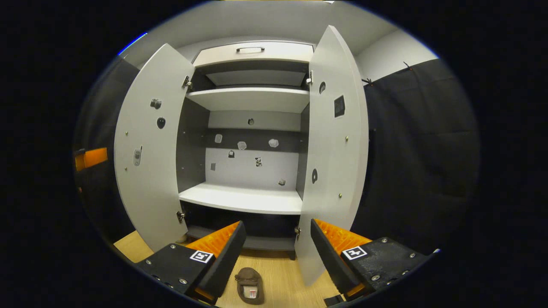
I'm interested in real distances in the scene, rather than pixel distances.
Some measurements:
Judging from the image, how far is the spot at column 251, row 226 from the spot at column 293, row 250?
My estimate is 24.2 centimetres.

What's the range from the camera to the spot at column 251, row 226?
Roughly 56.5 centimetres from the viewpoint.

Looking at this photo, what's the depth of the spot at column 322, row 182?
About 27.8 centimetres.

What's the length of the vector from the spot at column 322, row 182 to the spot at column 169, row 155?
Approximately 47.5 centimetres.

